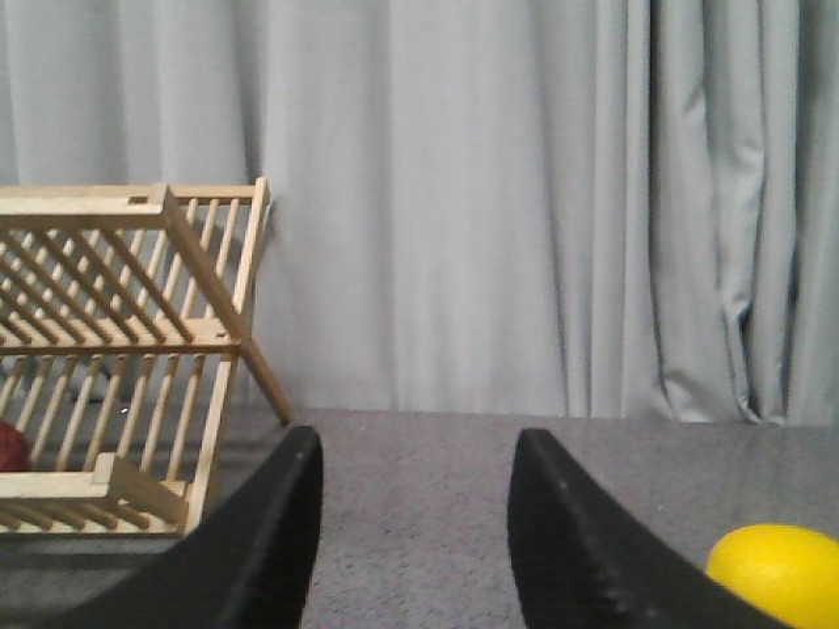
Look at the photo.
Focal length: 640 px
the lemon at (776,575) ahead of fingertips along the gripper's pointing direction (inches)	6.5
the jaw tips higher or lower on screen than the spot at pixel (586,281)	lower
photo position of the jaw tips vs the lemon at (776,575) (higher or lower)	higher
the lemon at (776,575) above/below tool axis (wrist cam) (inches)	down by 7.4
